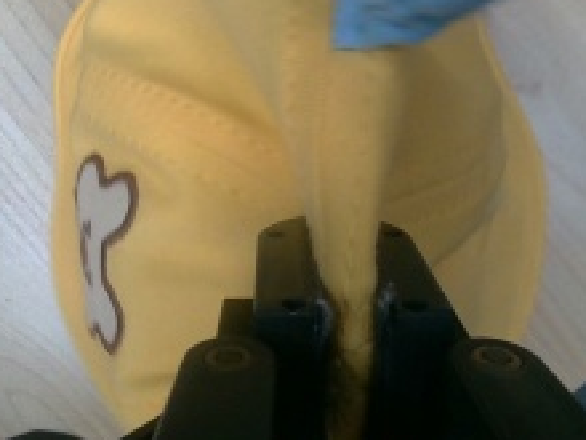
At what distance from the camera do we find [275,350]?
0.078 metres

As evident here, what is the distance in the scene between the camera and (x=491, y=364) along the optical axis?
71 mm

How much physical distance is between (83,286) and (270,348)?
5.20 inches

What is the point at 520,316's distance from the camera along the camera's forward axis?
228 mm

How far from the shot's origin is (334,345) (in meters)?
0.086

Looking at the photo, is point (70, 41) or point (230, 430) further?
point (70, 41)

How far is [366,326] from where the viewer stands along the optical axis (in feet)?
0.283

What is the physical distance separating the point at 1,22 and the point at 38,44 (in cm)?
1.4

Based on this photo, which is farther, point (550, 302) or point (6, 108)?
point (550, 302)

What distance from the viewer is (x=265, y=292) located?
0.275 ft

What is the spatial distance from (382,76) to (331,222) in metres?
0.023

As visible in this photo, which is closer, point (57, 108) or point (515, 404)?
point (515, 404)

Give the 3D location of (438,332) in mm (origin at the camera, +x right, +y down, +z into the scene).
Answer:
(19, 15, 77)

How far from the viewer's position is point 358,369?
8.5 centimetres

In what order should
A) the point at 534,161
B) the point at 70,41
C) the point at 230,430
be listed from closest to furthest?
the point at 230,430 < the point at 70,41 < the point at 534,161

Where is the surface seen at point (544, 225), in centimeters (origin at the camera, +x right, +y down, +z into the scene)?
(9.7, 0.2, 22.7)

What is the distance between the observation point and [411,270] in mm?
90

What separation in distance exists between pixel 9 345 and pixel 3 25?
0.115m

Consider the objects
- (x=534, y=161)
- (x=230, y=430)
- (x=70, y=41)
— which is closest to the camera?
(x=230, y=430)

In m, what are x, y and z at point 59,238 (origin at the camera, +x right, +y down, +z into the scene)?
(-0.085, 0.007, 0.207)

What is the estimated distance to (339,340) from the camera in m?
0.087

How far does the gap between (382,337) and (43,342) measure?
0.565ft

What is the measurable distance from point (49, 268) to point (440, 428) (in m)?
0.173
